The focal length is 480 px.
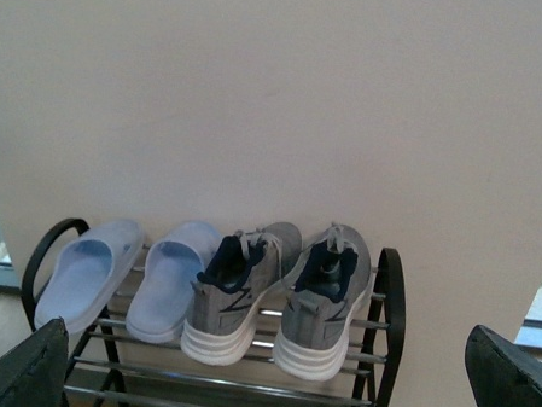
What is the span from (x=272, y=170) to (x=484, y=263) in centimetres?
30.5

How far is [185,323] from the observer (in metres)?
0.548

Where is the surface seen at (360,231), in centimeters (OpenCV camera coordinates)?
(11.6, 3.7, 64.3)

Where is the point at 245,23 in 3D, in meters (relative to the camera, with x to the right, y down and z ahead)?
(-0.029, -0.198, 0.539)

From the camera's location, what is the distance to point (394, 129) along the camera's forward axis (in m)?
0.582

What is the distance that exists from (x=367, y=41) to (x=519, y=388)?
50.0cm

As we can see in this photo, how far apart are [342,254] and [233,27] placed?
0.926 ft

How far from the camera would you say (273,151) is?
23.89 inches

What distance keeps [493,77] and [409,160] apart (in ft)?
0.399

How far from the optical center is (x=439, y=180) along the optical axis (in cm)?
60.5

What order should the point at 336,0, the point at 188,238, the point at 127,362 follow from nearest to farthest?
the point at 336,0
the point at 188,238
the point at 127,362

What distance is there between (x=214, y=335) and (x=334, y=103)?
30.0 centimetres

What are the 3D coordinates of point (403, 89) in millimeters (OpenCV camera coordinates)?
(147, -126, 559)

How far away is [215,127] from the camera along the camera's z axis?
0.603m

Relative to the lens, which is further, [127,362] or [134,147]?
[127,362]

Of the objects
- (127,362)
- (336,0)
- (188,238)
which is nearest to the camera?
(336,0)

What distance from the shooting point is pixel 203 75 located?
22.61 inches

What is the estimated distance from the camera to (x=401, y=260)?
0.659 metres

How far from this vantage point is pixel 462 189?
0.607 metres

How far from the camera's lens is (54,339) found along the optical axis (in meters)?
0.087

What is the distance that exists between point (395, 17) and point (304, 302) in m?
0.312

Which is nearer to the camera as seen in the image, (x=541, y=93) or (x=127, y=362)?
(x=541, y=93)

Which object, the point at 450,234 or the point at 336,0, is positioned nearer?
the point at 336,0
